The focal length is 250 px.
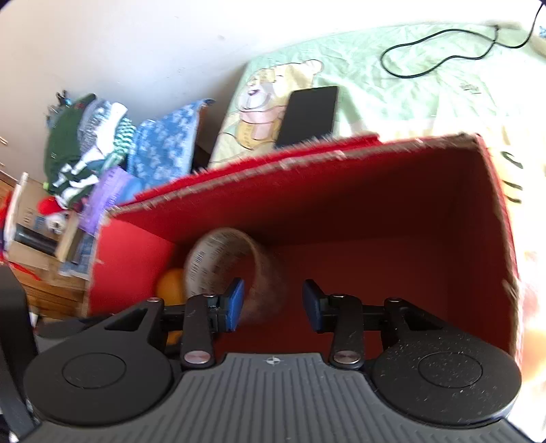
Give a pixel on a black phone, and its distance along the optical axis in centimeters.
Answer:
(308, 116), 29.8 centimeters

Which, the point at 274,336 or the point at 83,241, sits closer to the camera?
the point at 274,336

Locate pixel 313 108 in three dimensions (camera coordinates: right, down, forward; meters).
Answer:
(0.049, -0.143, 0.300)

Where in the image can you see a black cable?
(440, 48)

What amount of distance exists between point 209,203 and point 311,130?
0.570 feet

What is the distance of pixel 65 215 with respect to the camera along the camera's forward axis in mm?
677

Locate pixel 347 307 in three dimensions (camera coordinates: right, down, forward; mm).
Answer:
(26, 31, 85)

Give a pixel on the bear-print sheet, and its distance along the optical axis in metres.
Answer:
[392,85], 0.274 metres

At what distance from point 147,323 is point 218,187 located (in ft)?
0.33

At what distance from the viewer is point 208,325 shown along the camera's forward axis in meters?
0.07

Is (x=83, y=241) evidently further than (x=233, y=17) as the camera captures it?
Yes

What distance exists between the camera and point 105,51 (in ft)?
1.37

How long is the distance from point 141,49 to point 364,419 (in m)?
0.67

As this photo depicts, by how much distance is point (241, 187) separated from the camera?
0.15 m

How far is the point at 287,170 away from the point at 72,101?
85.8 centimetres

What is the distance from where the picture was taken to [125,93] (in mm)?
558

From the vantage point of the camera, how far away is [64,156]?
0.41m

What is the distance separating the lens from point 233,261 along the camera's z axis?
0.875ft

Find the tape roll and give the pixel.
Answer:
(232, 265)

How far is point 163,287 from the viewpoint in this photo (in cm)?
23.2

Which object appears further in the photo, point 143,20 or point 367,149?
point 143,20

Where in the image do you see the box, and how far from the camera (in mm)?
[375, 191], 142 mm

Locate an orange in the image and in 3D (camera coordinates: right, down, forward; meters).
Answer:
(172, 286), at (-0.099, 0.063, 0.228)
